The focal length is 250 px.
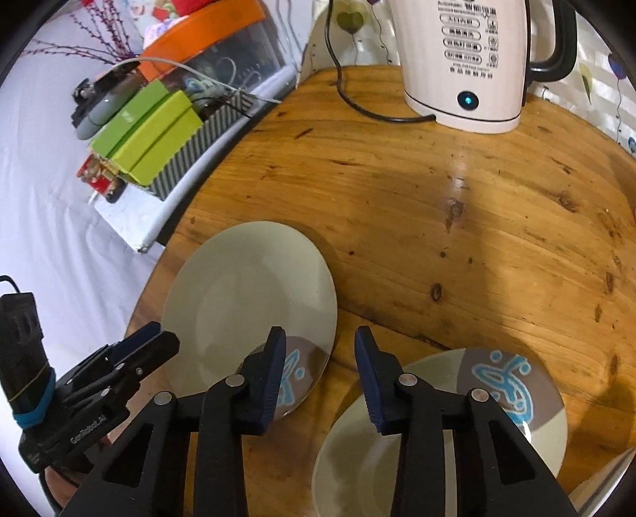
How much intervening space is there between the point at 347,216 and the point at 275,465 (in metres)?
0.184

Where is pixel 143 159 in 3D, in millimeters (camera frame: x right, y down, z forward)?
(-260, -166, 270)

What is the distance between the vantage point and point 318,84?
302 mm

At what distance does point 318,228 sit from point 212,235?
11.0 centimetres

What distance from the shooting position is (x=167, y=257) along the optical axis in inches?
9.30

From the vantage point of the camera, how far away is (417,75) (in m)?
0.166

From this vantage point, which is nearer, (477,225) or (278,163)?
(477,225)

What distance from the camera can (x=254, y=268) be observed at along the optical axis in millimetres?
176

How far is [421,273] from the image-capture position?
0.144 meters

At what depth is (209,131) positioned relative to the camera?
30.3 centimetres

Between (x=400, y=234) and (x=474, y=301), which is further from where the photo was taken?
(x=400, y=234)

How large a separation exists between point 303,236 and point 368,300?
0.059 meters

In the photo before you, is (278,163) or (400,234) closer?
(400,234)

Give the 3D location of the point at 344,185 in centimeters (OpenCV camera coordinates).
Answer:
(2.2, -7.0, 19.3)

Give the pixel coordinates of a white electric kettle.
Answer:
(465,64)

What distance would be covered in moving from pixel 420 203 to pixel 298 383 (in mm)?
146

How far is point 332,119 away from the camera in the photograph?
240 millimetres

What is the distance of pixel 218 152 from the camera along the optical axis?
1.088 feet
